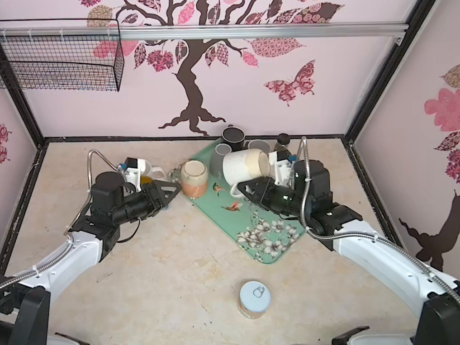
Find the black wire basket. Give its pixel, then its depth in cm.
(34, 48), 95.0 cm
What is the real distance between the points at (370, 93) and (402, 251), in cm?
77.3
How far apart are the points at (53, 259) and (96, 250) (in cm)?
9.6
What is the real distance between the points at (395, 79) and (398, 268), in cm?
79.1
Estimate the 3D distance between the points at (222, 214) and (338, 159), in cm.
50.1
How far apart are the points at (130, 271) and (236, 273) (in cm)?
29.3
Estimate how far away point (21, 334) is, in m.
0.423
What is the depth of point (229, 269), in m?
0.913
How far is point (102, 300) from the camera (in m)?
0.870
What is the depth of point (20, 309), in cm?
43.0
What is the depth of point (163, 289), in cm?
88.3
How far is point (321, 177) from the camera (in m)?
0.631
